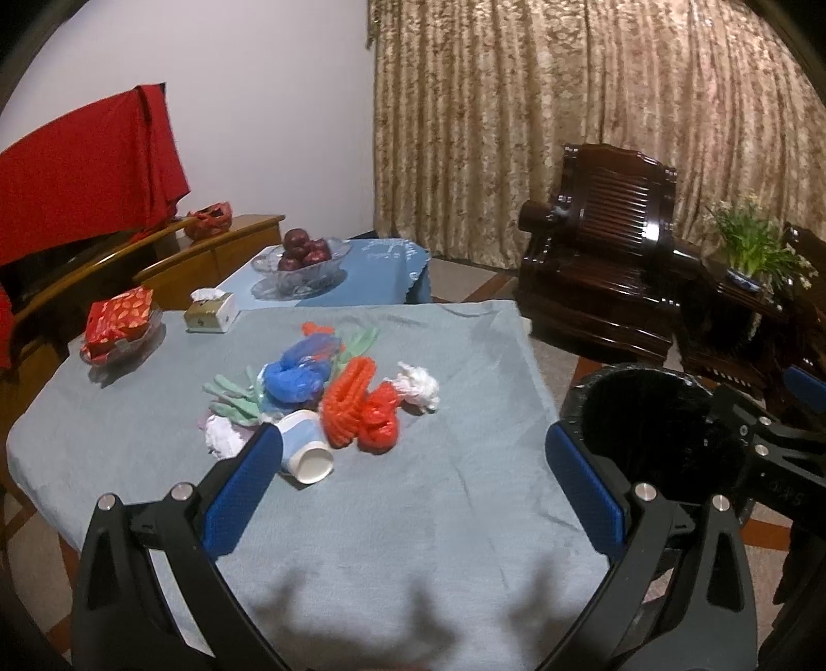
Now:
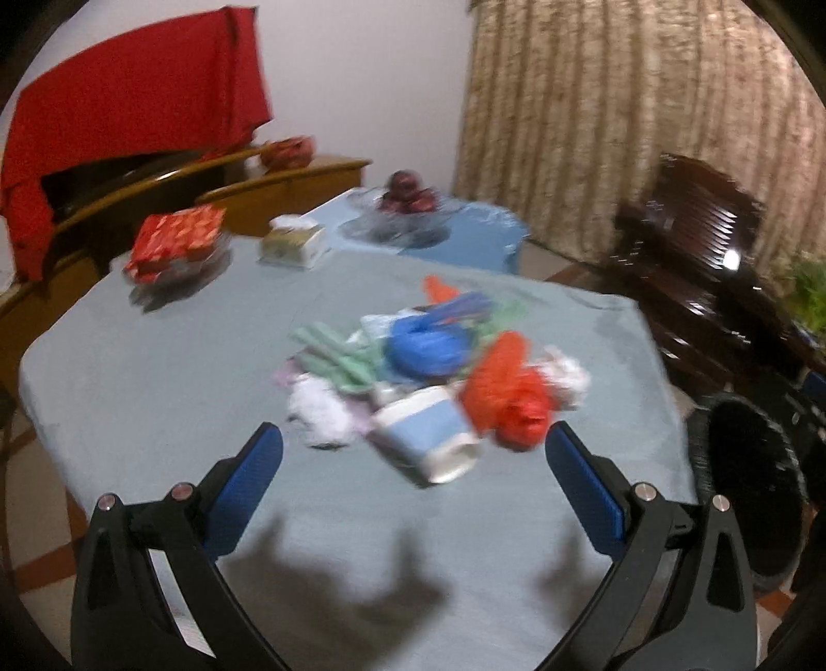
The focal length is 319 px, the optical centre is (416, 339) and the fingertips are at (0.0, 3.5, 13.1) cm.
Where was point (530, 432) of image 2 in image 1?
[379, 436]
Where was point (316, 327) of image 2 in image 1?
[217, 379]
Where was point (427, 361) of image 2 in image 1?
[287, 392]
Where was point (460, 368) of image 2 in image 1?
[316, 393]
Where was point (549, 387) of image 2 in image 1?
[404, 397]
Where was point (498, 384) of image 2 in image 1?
[340, 401]
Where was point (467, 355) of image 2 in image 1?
[322, 382]
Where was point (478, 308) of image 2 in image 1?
[324, 344]
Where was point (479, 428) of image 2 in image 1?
[330, 437]
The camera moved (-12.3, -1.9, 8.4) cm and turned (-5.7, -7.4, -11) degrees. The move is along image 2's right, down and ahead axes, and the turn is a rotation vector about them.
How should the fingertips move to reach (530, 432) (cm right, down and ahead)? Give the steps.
Same point in image 1: (379, 436)
Lens distortion: too large to triangulate
Depth ≈ 27.9 cm
Right of the camera ≈ 10.8 cm
Down from the camera ≈ 8.8 cm
From the fingertips = (right, down, depth) − fingertips = (10.8, 8.8, 27.9) − (0.0, 3.5, 13.1) = (10.8, 5.3, 14.8) cm
Between the fingers? no
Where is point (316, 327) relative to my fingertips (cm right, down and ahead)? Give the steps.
Same point in image 1: (217, 379)
Lens distortion: too large to triangulate
Depth ≈ 33.5 cm
Right of the camera ≈ -11.0 cm
Down from the camera ≈ -1.3 cm
From the fingertips = (right, down, depth) − fingertips = (-11.0, -1.3, 33.5) − (0.0, 3.5, 13.1) = (-11.0, -4.8, 20.4) cm
Between the fingers? no
